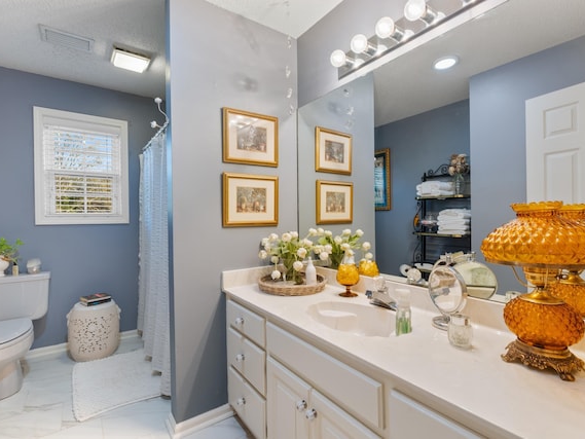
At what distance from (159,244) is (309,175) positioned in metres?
1.20

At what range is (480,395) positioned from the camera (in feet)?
2.15

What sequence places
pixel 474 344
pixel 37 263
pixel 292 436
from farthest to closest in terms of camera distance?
pixel 37 263
pixel 292 436
pixel 474 344

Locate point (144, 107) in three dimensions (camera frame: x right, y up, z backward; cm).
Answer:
(-151, 114, -284)

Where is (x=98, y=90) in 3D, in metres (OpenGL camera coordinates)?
(-1.83, 1.21, -2.61)

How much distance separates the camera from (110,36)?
190 centimetres

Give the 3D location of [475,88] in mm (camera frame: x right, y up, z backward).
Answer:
(698, 499, -1114)

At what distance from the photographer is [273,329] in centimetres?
124

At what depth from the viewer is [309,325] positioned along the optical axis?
1088 millimetres

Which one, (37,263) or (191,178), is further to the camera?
(37,263)

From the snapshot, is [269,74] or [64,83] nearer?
[269,74]

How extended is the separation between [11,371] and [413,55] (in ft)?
10.2

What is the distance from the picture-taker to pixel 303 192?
1.96 m

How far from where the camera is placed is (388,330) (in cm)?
123

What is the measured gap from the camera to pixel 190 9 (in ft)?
5.22

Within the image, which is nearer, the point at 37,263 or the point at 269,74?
the point at 269,74

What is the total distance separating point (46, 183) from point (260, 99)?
81.2 inches

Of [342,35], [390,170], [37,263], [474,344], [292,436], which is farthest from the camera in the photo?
[37,263]

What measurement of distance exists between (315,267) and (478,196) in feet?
3.22

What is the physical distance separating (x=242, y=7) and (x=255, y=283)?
1.68m

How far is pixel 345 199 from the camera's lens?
1720mm

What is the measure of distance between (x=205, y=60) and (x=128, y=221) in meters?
1.86

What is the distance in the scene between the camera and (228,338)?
5.43ft
